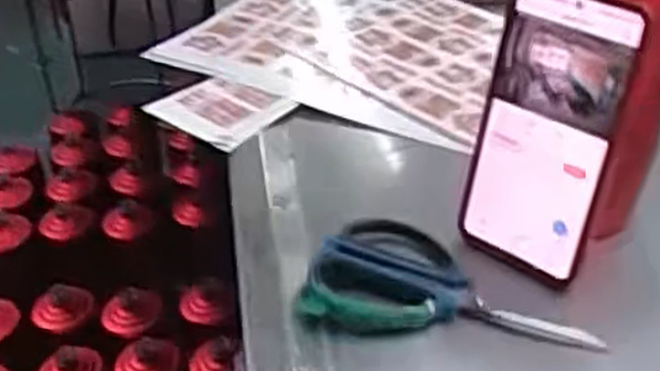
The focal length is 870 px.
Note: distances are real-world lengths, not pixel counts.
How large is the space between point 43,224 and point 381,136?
29.92 inches

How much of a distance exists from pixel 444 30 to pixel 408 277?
0.382 metres

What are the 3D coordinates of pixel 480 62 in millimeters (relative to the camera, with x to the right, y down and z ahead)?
(132, -108, 763)

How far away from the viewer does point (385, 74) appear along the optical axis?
2.429 feet

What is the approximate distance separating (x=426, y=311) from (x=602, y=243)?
0.138m

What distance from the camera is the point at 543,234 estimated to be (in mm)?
513

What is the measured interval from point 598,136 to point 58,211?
3.284 ft

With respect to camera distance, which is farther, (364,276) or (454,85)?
(454,85)

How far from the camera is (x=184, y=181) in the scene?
4.488ft

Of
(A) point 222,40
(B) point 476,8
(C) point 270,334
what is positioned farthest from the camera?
(B) point 476,8

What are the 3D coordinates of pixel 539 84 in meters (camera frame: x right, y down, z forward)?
(0.117, -0.057, 0.488)

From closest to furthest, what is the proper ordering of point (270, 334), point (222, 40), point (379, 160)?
point (270, 334) < point (379, 160) < point (222, 40)

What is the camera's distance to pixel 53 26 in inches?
78.38

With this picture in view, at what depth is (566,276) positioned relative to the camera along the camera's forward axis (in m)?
0.515

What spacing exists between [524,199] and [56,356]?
718 mm

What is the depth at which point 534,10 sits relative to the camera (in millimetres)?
484

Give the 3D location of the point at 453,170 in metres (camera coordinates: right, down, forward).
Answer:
(0.095, -0.012, 0.676)

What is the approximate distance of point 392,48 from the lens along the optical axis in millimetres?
782

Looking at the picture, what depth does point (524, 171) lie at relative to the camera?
0.510m

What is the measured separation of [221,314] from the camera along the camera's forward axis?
3.675 ft

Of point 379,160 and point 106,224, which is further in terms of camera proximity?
point 106,224

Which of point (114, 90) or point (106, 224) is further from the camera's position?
point (114, 90)

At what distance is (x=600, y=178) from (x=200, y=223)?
34.16 inches
